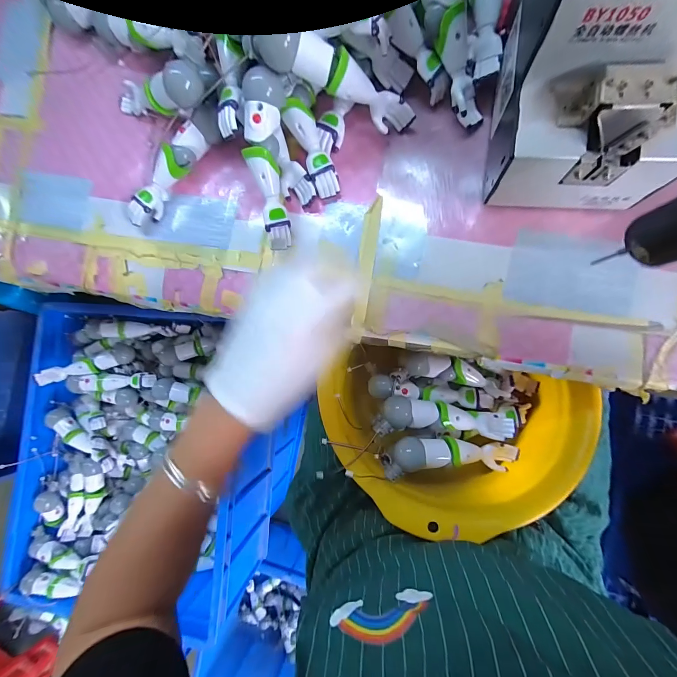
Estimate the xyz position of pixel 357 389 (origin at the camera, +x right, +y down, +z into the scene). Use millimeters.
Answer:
(26, 71, 448)

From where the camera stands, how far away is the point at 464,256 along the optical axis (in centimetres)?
31.8

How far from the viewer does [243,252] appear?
35.6cm

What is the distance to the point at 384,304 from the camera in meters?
0.327

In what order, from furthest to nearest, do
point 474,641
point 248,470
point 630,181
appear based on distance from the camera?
point 248,470 > point 630,181 > point 474,641

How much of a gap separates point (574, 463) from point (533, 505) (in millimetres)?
60

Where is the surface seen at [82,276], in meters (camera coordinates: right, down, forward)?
(-0.307, -0.074, 0.387)

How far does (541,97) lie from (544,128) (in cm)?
2.0

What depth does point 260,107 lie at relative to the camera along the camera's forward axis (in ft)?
0.937

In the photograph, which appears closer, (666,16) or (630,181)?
(666,16)

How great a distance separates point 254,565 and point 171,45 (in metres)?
0.855

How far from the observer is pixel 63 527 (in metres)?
0.591

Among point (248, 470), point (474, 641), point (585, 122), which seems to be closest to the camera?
point (474, 641)

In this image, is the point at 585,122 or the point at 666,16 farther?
the point at 585,122

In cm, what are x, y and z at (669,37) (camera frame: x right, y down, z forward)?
(20.2, -18.4, 19.7)

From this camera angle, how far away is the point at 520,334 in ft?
1.007

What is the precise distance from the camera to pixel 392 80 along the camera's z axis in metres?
0.328

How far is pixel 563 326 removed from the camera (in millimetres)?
299

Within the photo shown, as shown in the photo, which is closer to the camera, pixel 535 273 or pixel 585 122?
pixel 585 122

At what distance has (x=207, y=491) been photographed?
0.259 metres

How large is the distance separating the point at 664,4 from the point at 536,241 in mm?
157

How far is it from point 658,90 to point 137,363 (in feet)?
2.501

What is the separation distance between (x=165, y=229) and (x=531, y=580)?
46.8 cm
